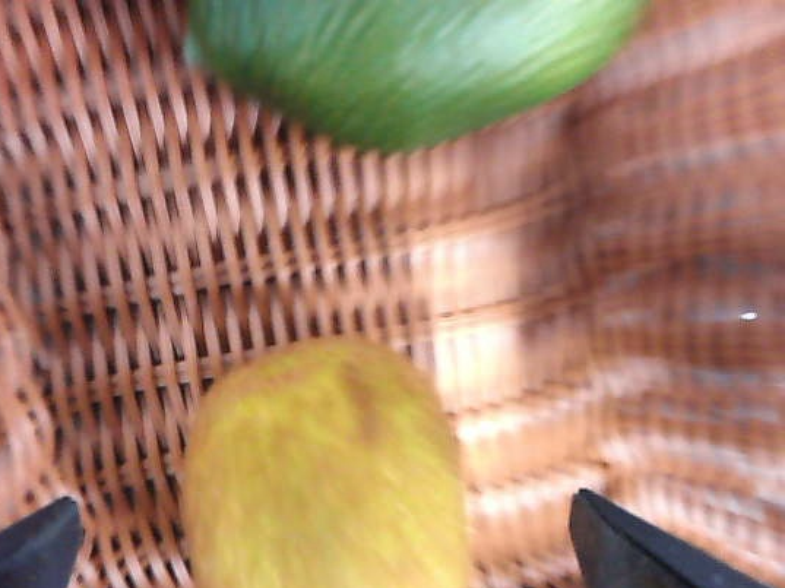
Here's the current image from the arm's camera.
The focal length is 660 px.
(1) Homework: in the wrist camera image, how far above or below the gripper axis is the green fruit? Reply in plain English.
Solution: In end-effector coordinates, the vertical delta from the gripper's pointing axis to the green fruit is 7.7 centimeters up.
(2) Work out how far the gripper fingertips are from the golden oval fruit. Reply in plain English.
Solution: The golden oval fruit lies roughly 1.3 centimeters from the fingertips.
(3) How much farther forward along the tool axis is the green fruit than the fingertips? Reply in plain English.
Solution: Looking down the gripper's axis, the fingertips are behind the green fruit by 1.1 centimeters.
(4) Is the green fruit leftward or rightward of the gripper? Reply in plain English.
Solution: For alignment with the green fruit, the direction of travel is right.
